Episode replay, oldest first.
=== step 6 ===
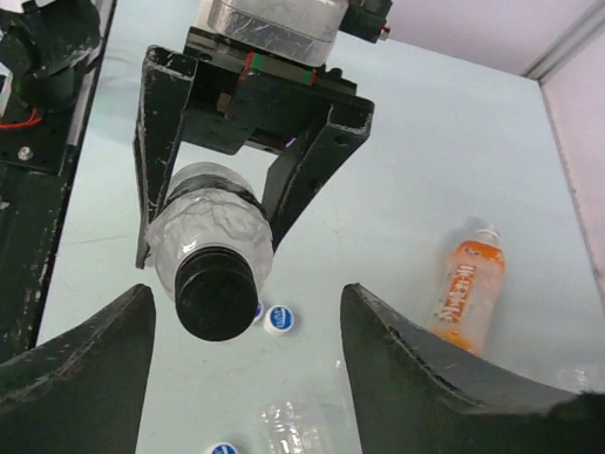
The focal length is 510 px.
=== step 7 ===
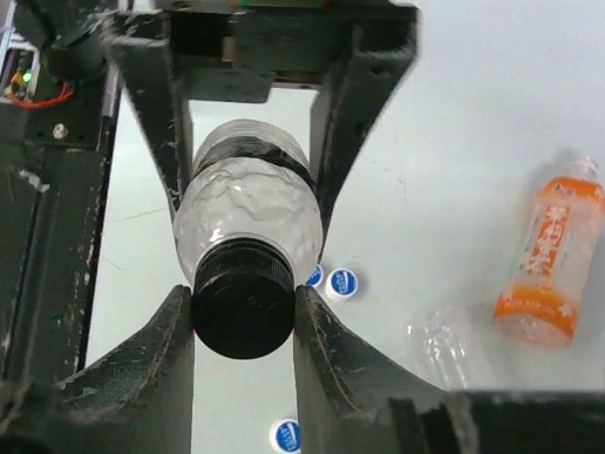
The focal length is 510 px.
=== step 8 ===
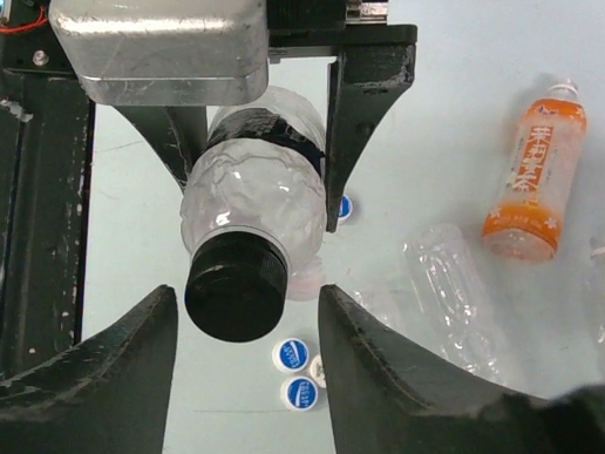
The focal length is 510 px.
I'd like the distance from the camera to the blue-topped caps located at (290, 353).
0.438 meters
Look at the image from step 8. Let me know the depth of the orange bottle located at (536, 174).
0.517 meters
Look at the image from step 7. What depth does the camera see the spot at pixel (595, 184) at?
0.536 meters
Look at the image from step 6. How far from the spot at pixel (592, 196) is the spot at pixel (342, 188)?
0.411 meters
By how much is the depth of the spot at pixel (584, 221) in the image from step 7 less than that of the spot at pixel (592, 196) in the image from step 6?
0.284 meters
